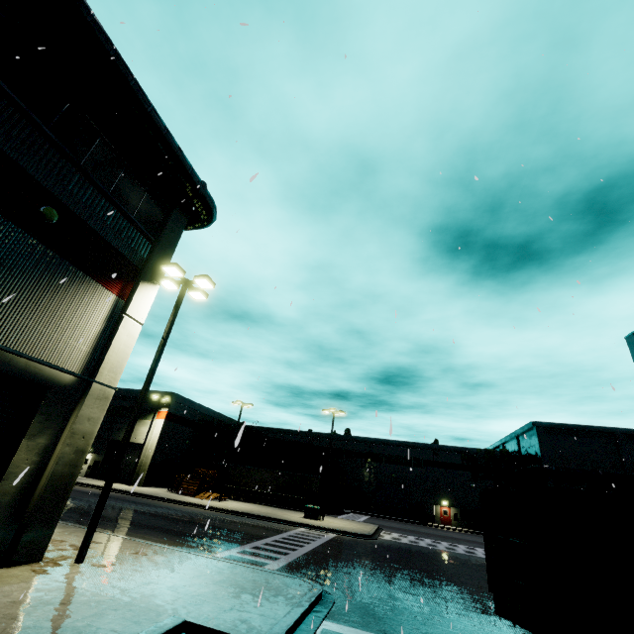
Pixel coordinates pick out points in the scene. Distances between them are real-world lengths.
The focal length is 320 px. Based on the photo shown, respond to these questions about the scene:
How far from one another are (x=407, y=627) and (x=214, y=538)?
37.1ft

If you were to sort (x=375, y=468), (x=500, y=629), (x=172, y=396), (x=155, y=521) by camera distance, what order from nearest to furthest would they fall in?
(x=500, y=629)
(x=155, y=521)
(x=172, y=396)
(x=375, y=468)

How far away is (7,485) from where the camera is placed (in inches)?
326

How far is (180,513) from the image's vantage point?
75.3 ft

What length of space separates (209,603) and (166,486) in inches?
1540

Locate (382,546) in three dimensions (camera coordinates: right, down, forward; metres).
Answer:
(4.51, 15.69, 21.69)

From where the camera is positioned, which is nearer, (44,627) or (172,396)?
(44,627)

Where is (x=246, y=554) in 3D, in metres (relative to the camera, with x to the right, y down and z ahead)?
(-3.17, 10.61, 14.17)

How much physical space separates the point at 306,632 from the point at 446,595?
794 centimetres

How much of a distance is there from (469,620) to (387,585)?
3.35 metres

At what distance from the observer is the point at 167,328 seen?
12.6 meters

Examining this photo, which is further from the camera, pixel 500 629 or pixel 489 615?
pixel 489 615

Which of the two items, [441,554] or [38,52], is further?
[441,554]

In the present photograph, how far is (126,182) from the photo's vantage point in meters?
11.9

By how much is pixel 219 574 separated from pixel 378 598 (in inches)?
215

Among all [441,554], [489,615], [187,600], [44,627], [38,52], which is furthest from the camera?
[441,554]

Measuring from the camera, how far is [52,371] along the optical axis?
9.34 meters

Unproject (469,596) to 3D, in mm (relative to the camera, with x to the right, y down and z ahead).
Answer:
(6067, 11166, 12648)

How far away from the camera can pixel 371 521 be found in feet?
127

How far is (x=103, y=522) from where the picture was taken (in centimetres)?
1631

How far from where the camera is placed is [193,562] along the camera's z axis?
1088 cm

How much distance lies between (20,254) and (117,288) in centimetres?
307

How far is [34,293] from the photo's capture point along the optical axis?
8.86 meters
